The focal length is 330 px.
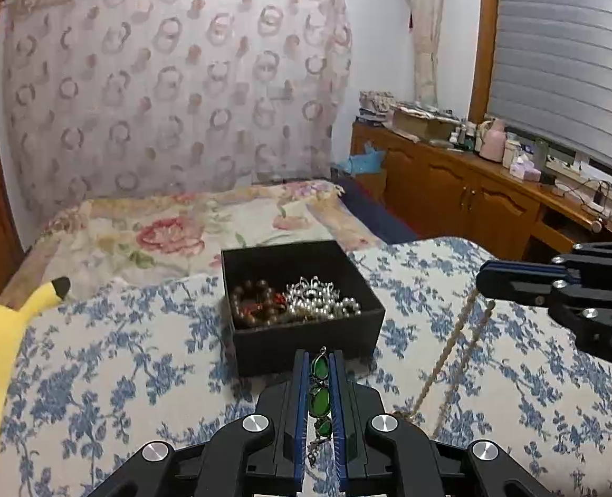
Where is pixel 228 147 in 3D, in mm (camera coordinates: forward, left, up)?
(2018, 505, 666)

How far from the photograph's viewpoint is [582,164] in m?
1.212

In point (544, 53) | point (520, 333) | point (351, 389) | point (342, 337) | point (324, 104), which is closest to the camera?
point (351, 389)

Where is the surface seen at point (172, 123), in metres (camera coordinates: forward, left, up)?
(1.794, 0.824, 0.786)

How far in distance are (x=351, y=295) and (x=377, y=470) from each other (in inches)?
10.59

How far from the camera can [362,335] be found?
270 mm

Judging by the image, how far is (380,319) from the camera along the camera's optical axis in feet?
0.871

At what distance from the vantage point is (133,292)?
1.149 feet

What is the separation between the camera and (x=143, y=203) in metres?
1.274

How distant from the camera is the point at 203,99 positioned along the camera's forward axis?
5.928 ft

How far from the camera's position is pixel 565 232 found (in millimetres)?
1036

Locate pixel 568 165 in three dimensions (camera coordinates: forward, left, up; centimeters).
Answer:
(126.0, -136.7, 48.0)

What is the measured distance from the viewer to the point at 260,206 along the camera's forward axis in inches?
52.04

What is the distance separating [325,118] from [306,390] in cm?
226.6

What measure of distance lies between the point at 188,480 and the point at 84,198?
2.214 metres

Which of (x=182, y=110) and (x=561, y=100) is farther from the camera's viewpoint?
(x=182, y=110)

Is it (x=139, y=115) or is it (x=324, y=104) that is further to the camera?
(x=324, y=104)

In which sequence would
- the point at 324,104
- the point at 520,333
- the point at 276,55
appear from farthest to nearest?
1. the point at 324,104
2. the point at 276,55
3. the point at 520,333

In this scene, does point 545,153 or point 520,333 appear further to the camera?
point 545,153

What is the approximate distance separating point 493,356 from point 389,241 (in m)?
0.852

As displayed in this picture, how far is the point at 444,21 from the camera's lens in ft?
5.632

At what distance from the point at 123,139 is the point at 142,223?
3.064 feet

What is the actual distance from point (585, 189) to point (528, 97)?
645 millimetres
